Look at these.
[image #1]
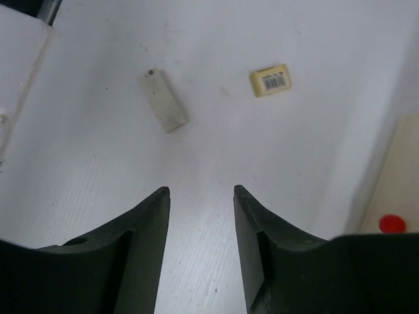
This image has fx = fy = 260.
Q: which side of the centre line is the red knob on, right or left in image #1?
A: Right.
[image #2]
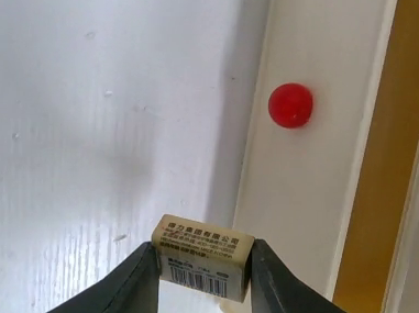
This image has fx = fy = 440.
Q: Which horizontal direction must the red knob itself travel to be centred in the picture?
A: Left.
